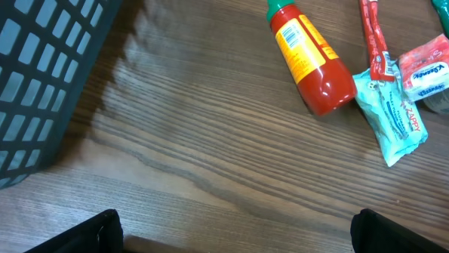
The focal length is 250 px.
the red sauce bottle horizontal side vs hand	Right
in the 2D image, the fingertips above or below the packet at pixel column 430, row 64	Below
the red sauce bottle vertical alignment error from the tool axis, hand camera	0.5in up
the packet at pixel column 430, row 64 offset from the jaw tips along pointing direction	8.9in
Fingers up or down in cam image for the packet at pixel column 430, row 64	Up
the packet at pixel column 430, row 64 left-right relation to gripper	Right
